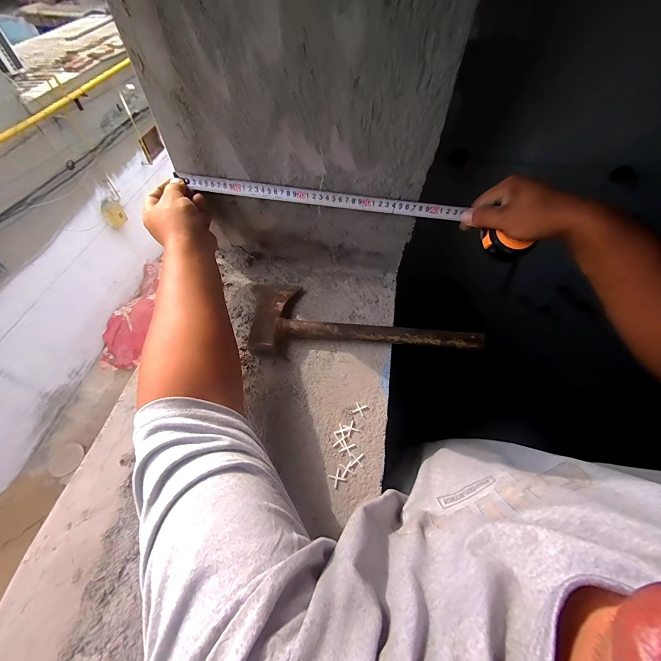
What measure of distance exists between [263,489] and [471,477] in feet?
0.92

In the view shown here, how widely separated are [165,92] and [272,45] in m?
0.15

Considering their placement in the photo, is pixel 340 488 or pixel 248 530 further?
pixel 340 488

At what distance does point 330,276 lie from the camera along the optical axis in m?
0.55

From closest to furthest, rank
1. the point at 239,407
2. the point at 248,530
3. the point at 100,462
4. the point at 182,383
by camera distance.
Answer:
the point at 248,530, the point at 182,383, the point at 239,407, the point at 100,462

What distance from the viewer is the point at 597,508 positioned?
9.08 inches

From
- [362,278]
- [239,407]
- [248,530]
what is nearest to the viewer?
[248,530]

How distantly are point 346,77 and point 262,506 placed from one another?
1.423 ft

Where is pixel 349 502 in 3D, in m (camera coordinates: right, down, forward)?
(0.023, 0.201, 0.352)

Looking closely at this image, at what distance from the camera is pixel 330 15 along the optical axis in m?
0.30

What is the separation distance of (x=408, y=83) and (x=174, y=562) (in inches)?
18.95

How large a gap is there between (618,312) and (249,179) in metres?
0.53

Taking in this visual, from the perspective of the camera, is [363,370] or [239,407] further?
[363,370]

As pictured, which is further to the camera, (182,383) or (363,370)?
(363,370)

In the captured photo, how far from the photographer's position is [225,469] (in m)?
0.23

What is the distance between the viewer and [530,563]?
209 mm

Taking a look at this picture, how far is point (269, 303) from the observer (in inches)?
19.34

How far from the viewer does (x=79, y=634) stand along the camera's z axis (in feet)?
0.96

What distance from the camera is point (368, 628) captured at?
6.67 inches

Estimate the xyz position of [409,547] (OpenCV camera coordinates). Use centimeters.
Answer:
(6.7, 18.3, 25.3)

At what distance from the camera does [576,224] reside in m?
0.34

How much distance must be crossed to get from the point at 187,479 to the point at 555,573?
0.26 metres

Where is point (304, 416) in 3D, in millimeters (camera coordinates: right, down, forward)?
(-35, 117, 409)
